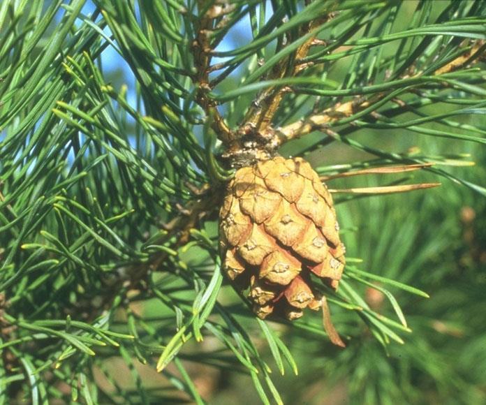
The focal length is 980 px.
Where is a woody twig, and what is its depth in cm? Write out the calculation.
Position in the image: (364, 104)
Edges: (274, 140), (485, 47)
Size in the image = √((485 − 274)² + (140 − 47)²) = 231 px
Actual size ≈ 6.4 cm
Distance = focal length × actual size ÷ size in the image = 980 × 6.4 ÷ 231 = 27.2 cm
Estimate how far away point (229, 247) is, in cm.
24.9
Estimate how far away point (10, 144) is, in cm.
25.6
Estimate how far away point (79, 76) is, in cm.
24.5
